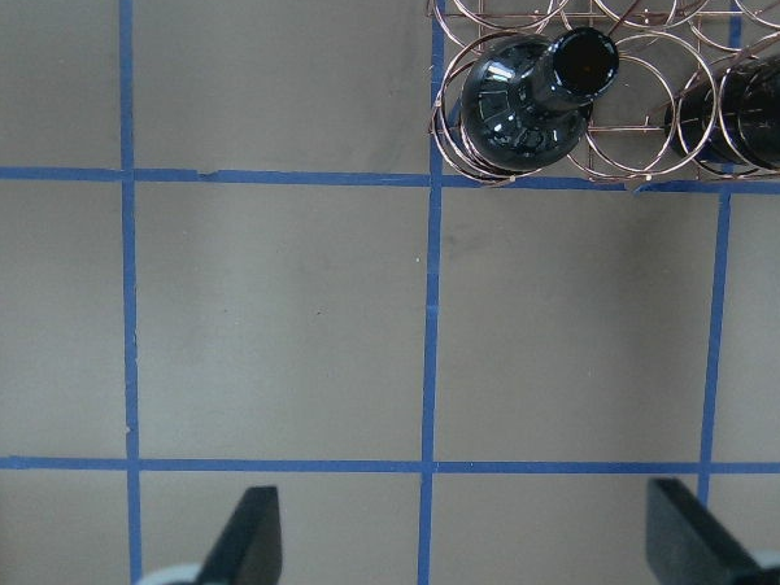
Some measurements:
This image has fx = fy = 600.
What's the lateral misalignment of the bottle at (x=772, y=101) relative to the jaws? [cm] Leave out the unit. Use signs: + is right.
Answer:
19.1
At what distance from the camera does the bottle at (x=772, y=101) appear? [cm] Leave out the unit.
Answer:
33.9
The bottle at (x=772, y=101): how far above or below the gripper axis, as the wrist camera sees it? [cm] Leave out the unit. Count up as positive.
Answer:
13.9
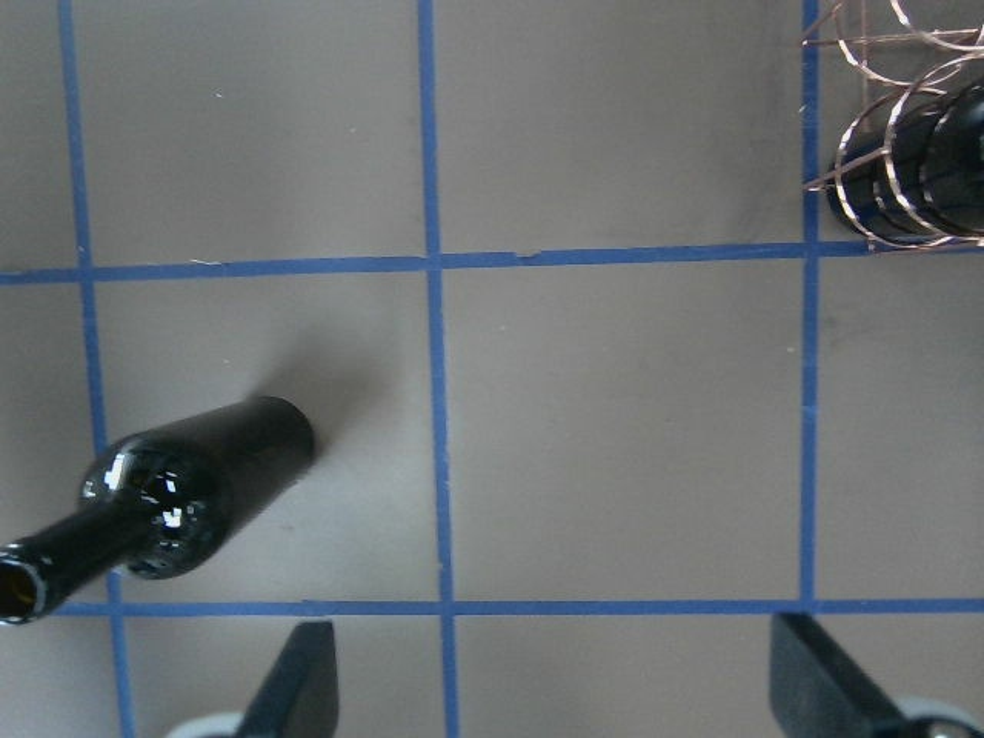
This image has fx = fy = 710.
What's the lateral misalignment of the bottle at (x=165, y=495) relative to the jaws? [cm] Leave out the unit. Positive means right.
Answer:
-16.3
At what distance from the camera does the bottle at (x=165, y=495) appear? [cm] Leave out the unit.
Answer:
32.2
